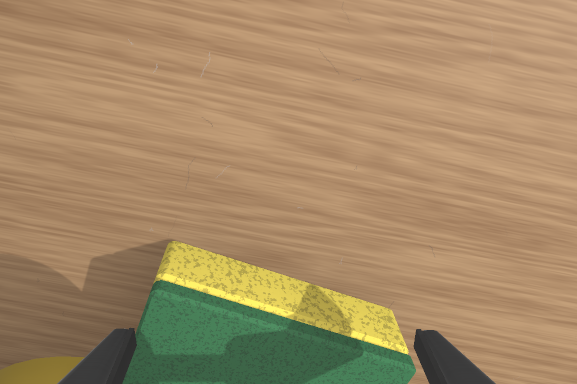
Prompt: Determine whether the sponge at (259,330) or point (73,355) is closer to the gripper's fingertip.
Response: Should be the sponge at (259,330).

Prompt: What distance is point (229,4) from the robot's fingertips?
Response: The gap is 3.7 inches.

